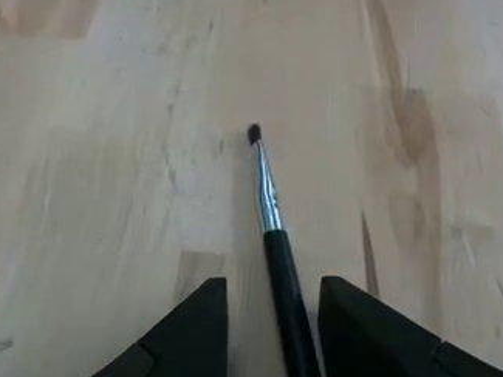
The gripper needs to line up with the thin dark brush at (277, 261); what side-to-side move does that take? 0.2 centimetres left
